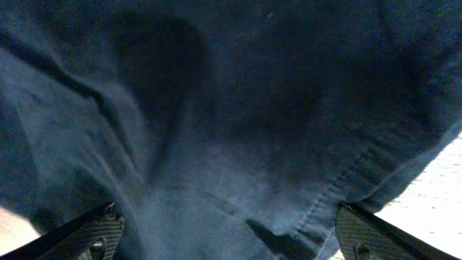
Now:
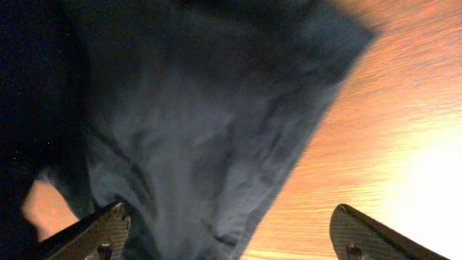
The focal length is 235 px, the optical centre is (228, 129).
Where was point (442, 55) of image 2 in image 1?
out of view
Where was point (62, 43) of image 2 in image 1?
out of view
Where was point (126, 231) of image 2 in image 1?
on the gripper
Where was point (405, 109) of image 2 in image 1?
out of view
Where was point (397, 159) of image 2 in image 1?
out of view
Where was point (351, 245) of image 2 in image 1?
on the gripper
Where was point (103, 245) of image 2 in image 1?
on the gripper
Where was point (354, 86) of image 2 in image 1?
out of view
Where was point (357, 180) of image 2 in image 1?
out of view
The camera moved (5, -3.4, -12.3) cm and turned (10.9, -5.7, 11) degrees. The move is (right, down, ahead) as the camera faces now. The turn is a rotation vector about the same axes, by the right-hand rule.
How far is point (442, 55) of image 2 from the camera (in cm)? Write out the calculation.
In image 1: out of view, so can't triangulate
Depth ~ 12.7 cm
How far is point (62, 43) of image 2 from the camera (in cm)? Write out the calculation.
In image 1: out of view, so can't triangulate
Depth ~ 23.0 cm
